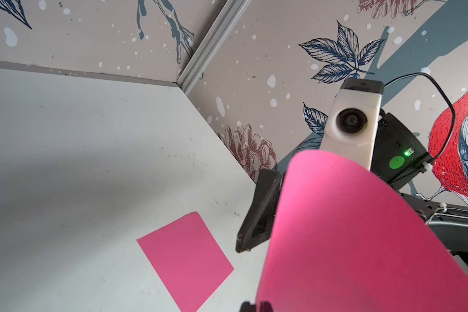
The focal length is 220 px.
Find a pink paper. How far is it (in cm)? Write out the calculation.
Pixel: (191, 264)
Endpoints: (166, 225), (210, 295)
Size in the image = √((210 - 166)² + (295 - 225)²) = 83 px
Actual size ≈ 14.4 cm
Distance from the camera = focal length · actual size / size in the image = 220 · 14.4 / 83 = 38.2 cm
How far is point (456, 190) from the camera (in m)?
0.628
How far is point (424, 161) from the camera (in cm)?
21.6
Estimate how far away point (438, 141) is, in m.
0.611
